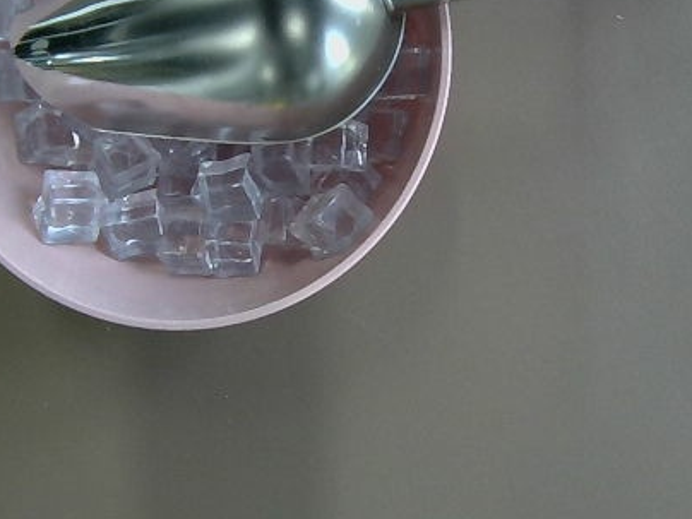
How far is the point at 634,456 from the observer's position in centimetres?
37.2

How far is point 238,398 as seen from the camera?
39.3cm

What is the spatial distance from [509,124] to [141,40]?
17.5 centimetres

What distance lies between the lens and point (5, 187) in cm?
32.7

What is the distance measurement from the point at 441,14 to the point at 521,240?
0.134m

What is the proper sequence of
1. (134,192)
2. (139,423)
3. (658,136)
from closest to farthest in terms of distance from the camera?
(134,192) → (658,136) → (139,423)

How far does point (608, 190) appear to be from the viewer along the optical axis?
1.212ft

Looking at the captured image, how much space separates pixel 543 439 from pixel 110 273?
212 millimetres

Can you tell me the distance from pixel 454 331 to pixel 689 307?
112 millimetres

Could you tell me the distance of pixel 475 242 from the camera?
0.377 m

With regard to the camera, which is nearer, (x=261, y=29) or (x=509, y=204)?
(x=261, y=29)

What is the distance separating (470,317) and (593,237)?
0.230 feet

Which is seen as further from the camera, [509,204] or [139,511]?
[139,511]

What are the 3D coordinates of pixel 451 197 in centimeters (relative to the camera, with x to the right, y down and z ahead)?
(5.1, -3.0, 37.8)

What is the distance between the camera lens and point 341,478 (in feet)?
1.274

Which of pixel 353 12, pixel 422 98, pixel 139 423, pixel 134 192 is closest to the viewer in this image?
pixel 353 12

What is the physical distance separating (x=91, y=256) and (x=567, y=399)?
8.87 inches

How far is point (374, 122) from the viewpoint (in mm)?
333

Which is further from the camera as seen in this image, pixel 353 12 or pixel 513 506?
pixel 513 506

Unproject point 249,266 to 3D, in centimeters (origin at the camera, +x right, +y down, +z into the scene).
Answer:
(-4.1, 0.3, 34.1)

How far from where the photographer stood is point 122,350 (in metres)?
0.398

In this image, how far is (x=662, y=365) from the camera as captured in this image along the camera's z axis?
1.212ft

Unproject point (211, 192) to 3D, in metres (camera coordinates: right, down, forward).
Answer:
(-0.056, -0.028, 0.332)
